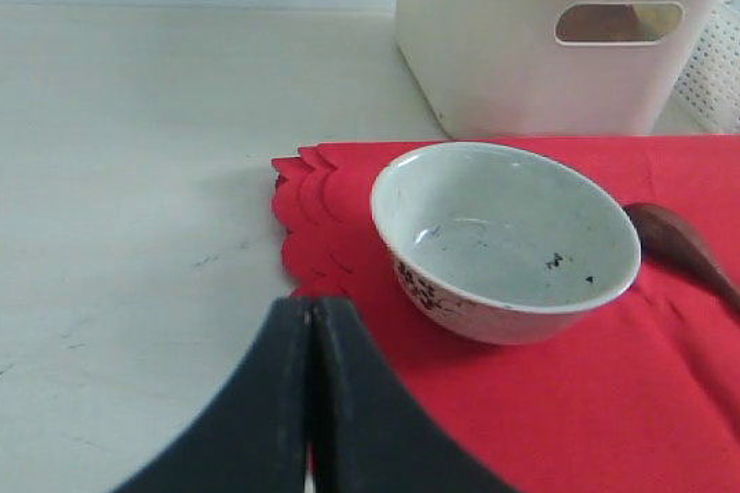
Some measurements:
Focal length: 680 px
Which way should the gripper move sideways to back away from the dark wooden spoon located at (x=685, y=245), left or right, from the camera's view?
left
To get rid of the pale bowl located at (x=505, y=240) with a single half-width crop, which side should I cut away, right or left?
right
